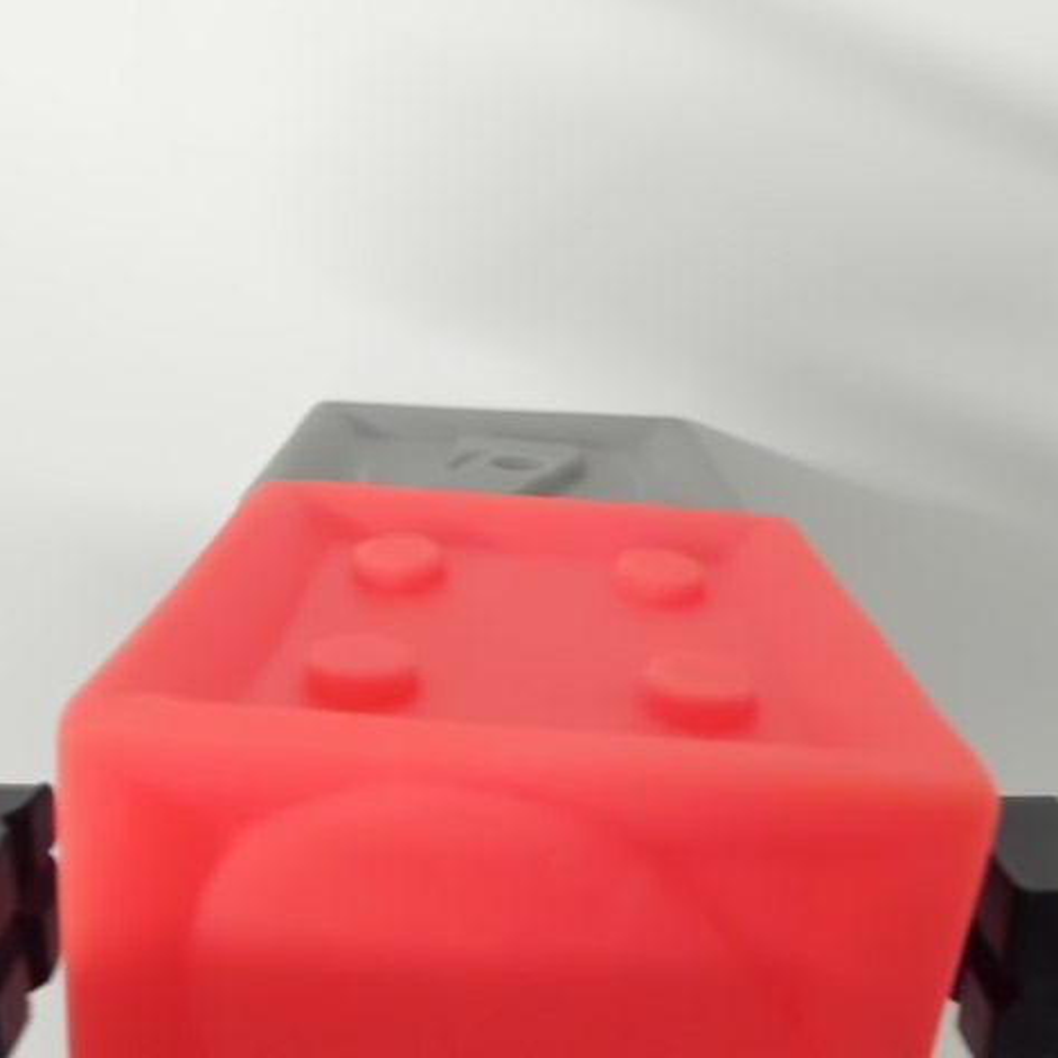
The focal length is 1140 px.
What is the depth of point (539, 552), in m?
0.097
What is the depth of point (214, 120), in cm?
15.3
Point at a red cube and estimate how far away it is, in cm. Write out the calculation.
Location: (453, 775)
Edge pixels: (61, 770), (982, 770)
Apparent span = 982 − 61 = 921 px
Actual span ≈ 5.2 cm
Distance = focal length × actual span / apparent span = 1140 × 5.2 / 921 = 6.4 cm
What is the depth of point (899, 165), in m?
0.155
